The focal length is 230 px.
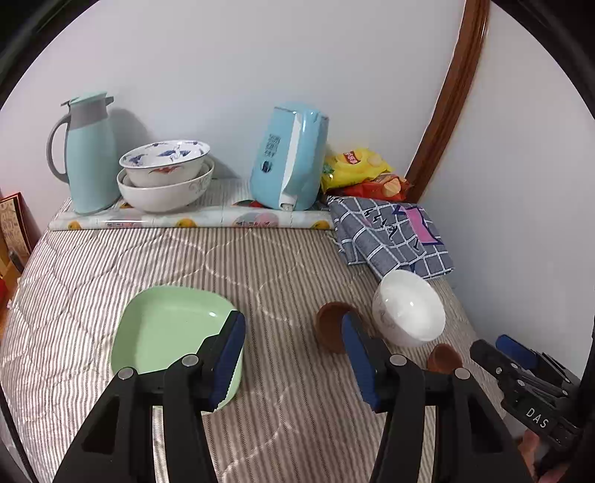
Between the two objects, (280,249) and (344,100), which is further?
(344,100)

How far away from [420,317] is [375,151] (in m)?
0.465

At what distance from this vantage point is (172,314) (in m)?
0.242

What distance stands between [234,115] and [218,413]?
525mm

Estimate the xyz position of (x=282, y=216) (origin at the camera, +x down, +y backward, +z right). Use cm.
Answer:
(-7.4, -40.2, -2.1)

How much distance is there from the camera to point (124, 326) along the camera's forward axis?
0.193 metres

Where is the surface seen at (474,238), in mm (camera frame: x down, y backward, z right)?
(-53, -461, 476)

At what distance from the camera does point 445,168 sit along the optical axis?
52.6cm

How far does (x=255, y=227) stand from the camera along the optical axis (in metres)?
0.402

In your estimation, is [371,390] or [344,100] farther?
[344,100]

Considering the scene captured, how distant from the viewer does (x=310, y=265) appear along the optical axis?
0.374 meters

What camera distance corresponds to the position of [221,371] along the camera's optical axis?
77 millimetres

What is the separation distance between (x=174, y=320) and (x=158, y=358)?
2.05 inches

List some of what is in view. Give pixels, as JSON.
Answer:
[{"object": "light blue thermos jug", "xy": [87, 152]}]

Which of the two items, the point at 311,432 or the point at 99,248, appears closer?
the point at 311,432

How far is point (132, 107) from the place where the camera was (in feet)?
1.032

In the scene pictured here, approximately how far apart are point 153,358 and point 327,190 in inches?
17.95

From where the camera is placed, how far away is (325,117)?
0.359 m
